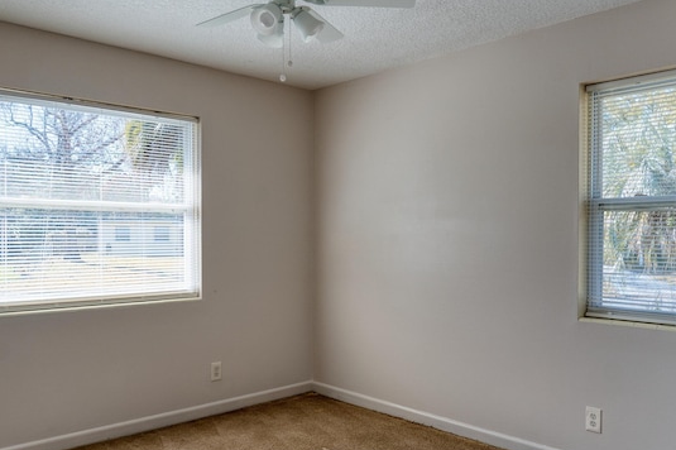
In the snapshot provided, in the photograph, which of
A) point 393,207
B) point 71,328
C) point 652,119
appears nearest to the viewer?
point 652,119

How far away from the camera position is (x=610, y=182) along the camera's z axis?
2.88 meters

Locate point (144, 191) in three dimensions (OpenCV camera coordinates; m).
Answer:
(-1.31, -0.23, 3.71)

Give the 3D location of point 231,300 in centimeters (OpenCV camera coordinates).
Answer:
(-79, 56, 406)

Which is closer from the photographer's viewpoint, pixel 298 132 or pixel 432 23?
pixel 432 23

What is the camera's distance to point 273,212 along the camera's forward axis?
14.1 ft

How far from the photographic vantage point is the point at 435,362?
3.64m

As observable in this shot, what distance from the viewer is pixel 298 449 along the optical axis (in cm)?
329

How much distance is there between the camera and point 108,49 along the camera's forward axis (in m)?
3.49

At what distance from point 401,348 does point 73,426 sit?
7.07 ft

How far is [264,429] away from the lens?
11.9 ft

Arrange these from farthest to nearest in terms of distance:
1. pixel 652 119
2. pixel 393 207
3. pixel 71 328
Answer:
pixel 393 207 > pixel 71 328 > pixel 652 119

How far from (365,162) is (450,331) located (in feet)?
4.69

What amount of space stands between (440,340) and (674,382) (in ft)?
4.59

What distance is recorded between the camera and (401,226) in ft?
12.8

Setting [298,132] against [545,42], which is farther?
[298,132]

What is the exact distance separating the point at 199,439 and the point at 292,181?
80.6 inches

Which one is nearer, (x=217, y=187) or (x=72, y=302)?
(x=72, y=302)

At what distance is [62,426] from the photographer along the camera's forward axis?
3.28m

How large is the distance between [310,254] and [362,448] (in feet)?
5.74

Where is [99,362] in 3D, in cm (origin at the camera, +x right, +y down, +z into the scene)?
(-150, 86, 343)

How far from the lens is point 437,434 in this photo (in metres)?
3.48

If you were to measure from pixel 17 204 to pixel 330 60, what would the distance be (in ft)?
7.03
